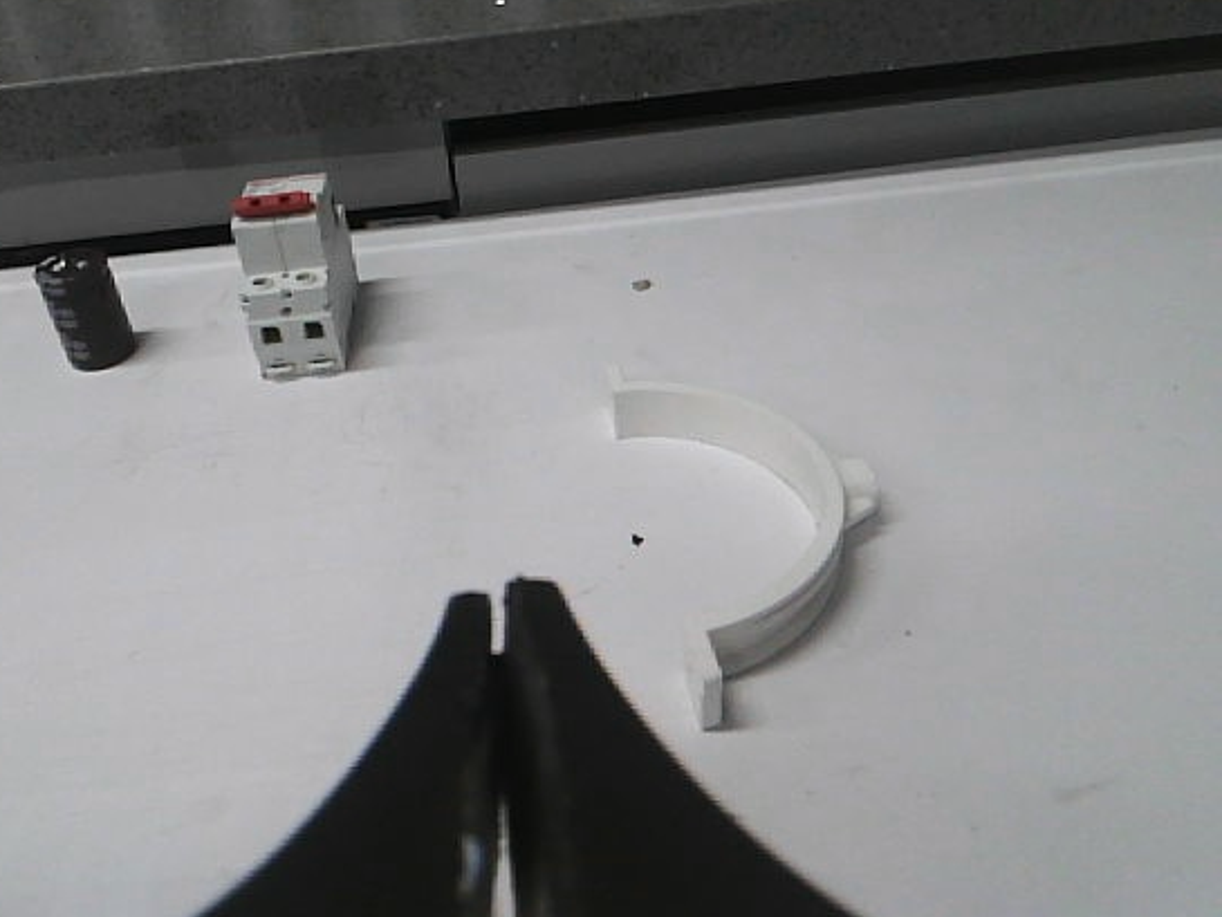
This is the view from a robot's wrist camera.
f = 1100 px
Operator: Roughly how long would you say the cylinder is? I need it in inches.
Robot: Looks like 2.1 in.
